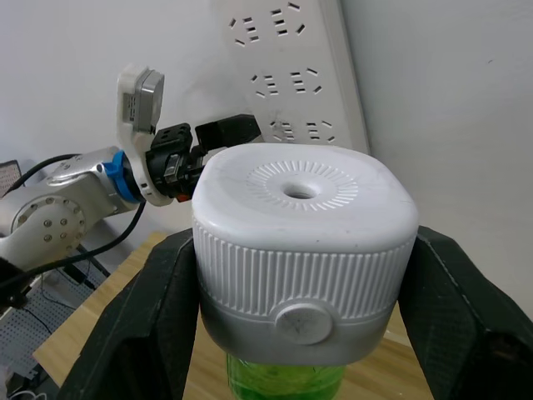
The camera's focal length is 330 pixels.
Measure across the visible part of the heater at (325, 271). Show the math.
True size ~ 4.9 cm
Edges: (197, 271), (405, 271)
Apparent size = 405 - 197 = 208 px
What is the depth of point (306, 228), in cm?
6.7
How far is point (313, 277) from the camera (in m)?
0.067
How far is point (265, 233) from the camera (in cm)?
6.6
